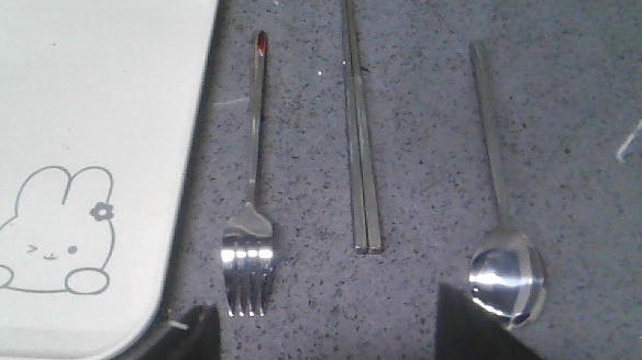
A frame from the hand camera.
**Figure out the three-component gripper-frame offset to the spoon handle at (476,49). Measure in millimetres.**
Looks like 93 mm to the right, 36 mm up and 255 mm forward.

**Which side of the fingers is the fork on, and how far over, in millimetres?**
About 41 mm to the left.

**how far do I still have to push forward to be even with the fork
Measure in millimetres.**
Around 150 mm to go.

